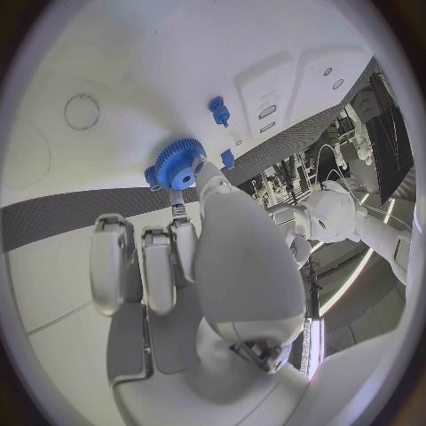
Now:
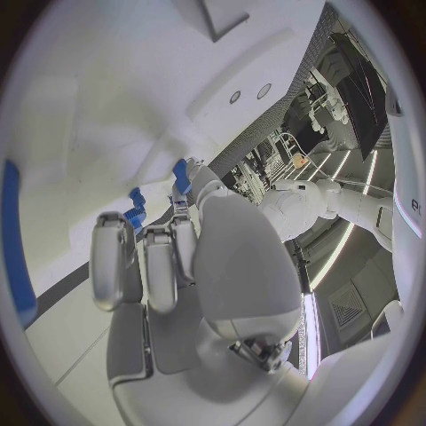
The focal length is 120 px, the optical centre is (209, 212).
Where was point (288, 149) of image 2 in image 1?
[308, 177]
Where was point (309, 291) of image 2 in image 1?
[318, 316]
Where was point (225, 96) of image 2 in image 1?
[325, 65]
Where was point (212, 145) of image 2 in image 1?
[286, 113]
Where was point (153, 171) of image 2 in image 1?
[251, 88]
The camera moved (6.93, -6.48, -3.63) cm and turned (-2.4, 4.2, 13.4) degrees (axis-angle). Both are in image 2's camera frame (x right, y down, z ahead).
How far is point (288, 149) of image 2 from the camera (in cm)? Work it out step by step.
Same point in image 1: (308, 177)
Lens distortion: too large to triangulate
Estimated depth ≈ 349.6 cm
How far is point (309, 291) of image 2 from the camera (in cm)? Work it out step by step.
Same point in image 1: (318, 316)
Lens distortion: too large to triangulate
Estimated depth ≈ 46.8 cm
